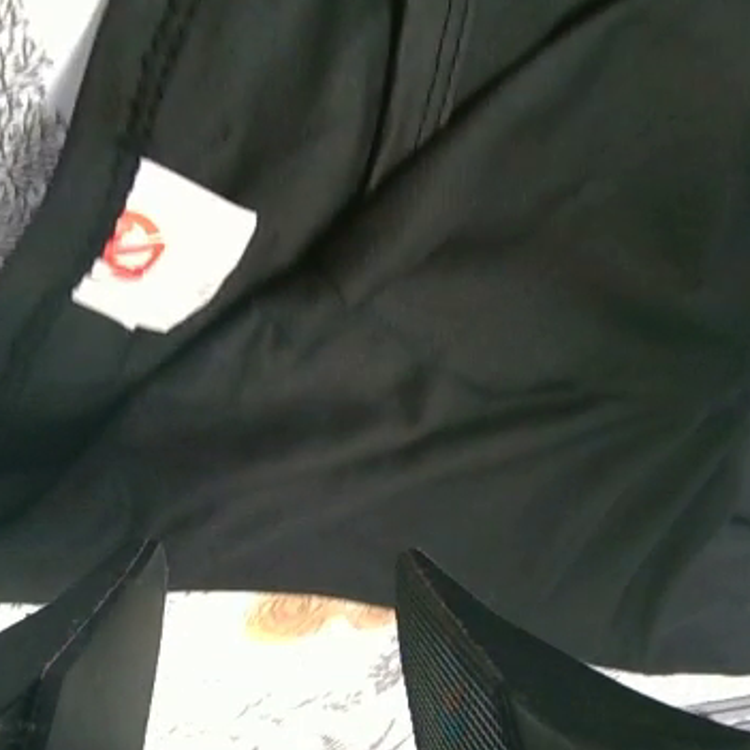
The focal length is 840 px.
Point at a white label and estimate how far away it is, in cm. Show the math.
Position in the image: (180, 240)
Opposite edges: (131, 327), (202, 186)
Size in the image = sqrt((202 - 131)**2 + (327 - 186)**2) = 158 px
Real size ~ 3.0 cm
Depth = focal length * real size / size in the image = 840 * 3.0 / 158 = 15.9 cm
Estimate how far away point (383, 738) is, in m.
0.382
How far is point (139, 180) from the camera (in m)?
0.138
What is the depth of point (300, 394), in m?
0.190
